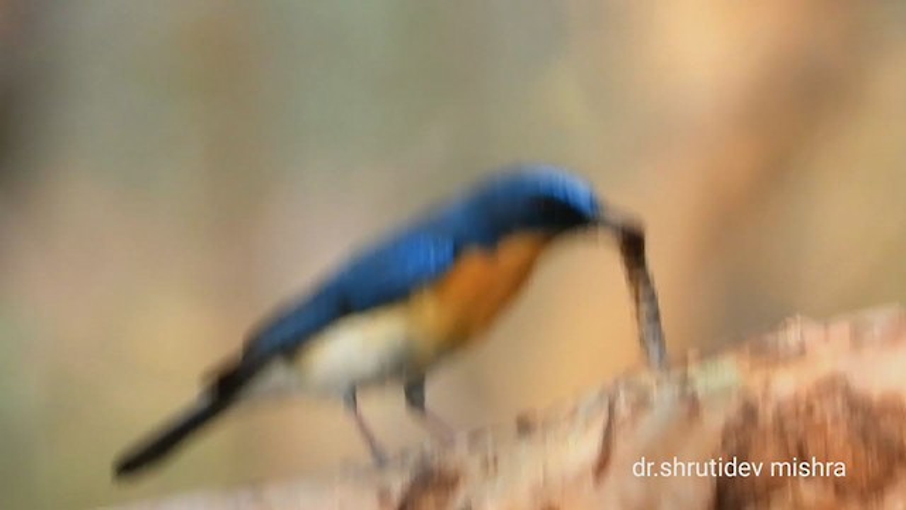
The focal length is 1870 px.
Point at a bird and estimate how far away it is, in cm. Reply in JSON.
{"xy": [415, 303], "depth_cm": 45.8}
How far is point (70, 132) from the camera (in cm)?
49.7
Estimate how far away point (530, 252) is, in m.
0.458
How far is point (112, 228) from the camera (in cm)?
49.0
